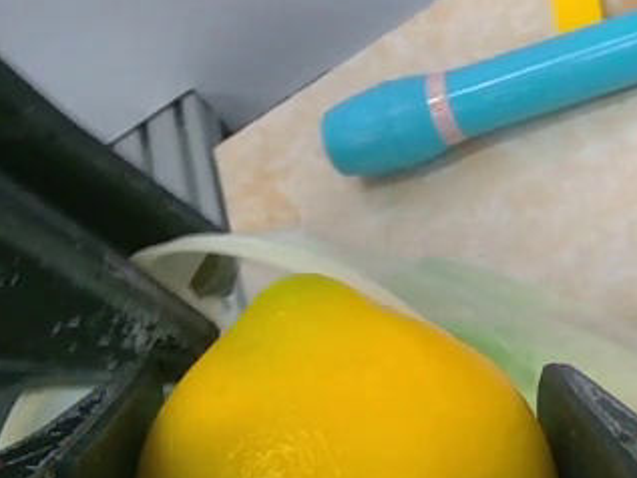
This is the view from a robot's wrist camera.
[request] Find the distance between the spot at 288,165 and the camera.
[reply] around 0.513 m
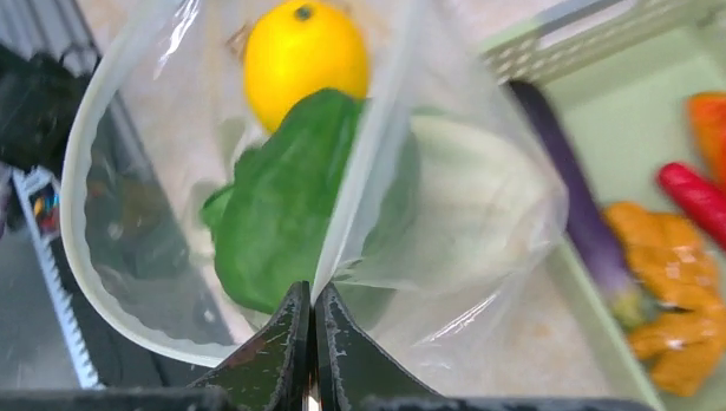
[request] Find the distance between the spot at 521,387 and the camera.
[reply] around 0.370 m
